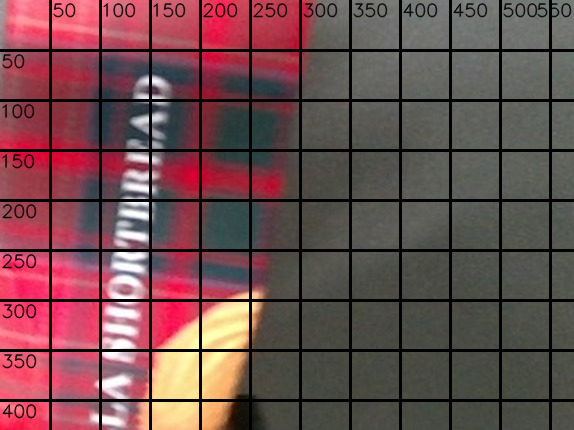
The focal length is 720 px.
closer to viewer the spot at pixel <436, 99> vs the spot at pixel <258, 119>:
The spot at pixel <258, 119>
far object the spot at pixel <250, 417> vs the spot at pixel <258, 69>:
The spot at pixel <250, 417>
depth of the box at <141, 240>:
4 in
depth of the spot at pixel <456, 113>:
8 in
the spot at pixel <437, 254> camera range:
8 in
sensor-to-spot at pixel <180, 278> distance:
4 in
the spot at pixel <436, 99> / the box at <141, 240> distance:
5 in
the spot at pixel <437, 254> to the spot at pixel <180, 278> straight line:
5 in
